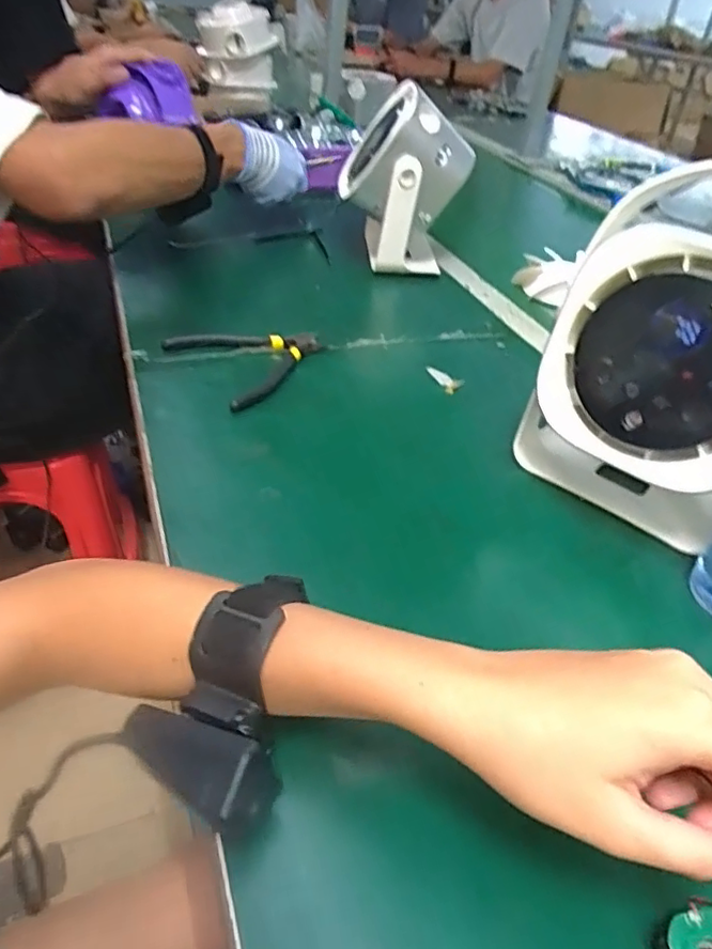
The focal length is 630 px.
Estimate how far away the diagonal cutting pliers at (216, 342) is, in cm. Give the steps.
Edge pixels: (162, 349), (324, 349)
True size parallel to the image plane ~ 14.7 cm
Apparent size = 324 - 162 = 162 px
Depth = focal length * true size / apparent size = 630 * 14.7 / 162 = 57.2 cm
